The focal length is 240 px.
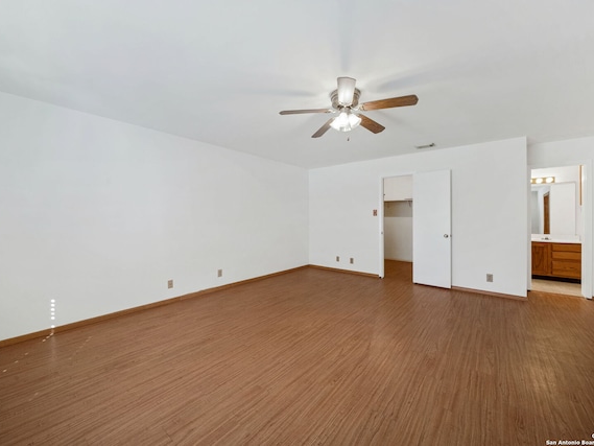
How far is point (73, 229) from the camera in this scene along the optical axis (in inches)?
112

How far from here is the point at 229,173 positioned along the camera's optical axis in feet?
14.4

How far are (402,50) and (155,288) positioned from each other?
157 inches

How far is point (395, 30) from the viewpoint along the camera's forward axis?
1.55m

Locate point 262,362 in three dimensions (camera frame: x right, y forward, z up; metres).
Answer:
(-0.30, 2.14, -1.25)

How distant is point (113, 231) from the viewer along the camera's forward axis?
10.2ft

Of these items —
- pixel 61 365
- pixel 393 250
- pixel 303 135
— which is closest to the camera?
pixel 61 365

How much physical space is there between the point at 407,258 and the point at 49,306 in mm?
7242

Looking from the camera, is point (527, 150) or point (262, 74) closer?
point (262, 74)

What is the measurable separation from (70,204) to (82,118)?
1034mm

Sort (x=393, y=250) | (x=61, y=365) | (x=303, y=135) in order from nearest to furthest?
(x=61, y=365) → (x=303, y=135) → (x=393, y=250)

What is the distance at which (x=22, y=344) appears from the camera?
2506 millimetres

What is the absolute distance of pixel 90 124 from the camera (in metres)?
2.95

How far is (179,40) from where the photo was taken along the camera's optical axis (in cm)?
167

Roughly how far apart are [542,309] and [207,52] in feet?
16.1

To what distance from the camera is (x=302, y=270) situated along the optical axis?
5.82 metres

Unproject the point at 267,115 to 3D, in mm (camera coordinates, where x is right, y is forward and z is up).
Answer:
(-343, 2863, 1289)

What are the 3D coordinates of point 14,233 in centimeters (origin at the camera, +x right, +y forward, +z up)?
(-291, 253, -11)

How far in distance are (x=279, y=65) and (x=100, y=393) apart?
113 inches

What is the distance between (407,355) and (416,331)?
56 cm

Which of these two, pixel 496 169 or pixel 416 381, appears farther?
pixel 496 169

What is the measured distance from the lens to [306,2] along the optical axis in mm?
1368
